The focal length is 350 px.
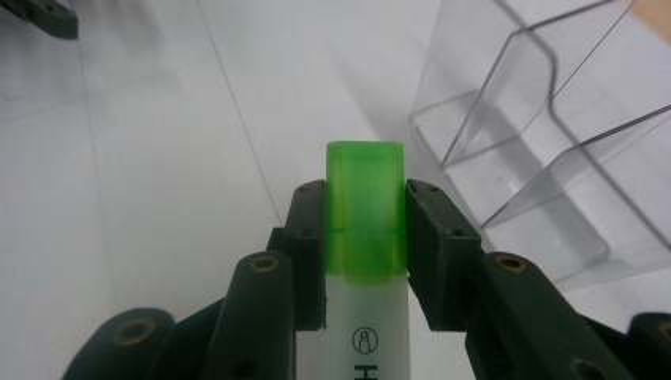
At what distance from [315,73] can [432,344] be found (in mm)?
182

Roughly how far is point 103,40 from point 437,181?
26.0 cm

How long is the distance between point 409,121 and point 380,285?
0.523ft

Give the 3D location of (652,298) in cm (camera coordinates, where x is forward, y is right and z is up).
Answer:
(17.2, 16.0, -5.5)

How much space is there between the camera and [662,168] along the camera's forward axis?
20.0 cm

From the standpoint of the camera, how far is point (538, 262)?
0.18 meters

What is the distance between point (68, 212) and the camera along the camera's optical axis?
0.19 metres

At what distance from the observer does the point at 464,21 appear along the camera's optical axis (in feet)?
0.49

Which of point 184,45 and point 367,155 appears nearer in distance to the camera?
point 367,155

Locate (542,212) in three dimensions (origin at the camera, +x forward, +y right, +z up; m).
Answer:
(0.192, 0.116, -0.013)

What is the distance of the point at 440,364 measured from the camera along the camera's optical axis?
0.522ft

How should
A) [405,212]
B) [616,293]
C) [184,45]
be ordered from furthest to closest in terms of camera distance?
[184,45]
[616,293]
[405,212]

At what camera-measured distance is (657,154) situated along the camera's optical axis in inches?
8.03

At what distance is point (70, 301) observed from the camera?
0.570 feet

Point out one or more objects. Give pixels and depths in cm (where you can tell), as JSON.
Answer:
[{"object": "clear plastic holder", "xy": [546, 149]}, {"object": "green marker", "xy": [364, 217], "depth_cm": 8.7}]

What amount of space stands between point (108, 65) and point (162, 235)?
142 mm

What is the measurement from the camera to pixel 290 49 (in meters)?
0.25

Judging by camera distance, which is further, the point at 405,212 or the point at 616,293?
the point at 616,293
